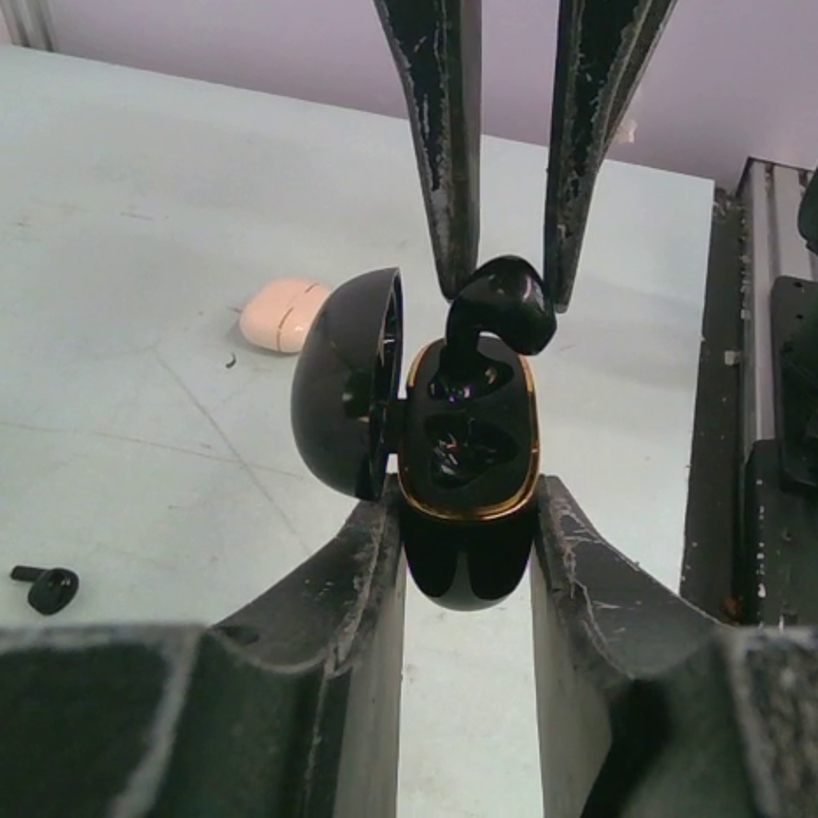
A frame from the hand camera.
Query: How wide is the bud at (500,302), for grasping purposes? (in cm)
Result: 1.7 cm
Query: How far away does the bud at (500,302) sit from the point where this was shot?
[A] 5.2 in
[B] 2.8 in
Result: A
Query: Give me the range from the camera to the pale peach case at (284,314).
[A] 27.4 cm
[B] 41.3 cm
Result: B
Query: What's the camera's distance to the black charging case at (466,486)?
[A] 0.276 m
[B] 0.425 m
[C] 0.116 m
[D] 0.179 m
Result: C
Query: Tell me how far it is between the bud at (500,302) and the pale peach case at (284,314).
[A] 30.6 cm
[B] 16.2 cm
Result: A
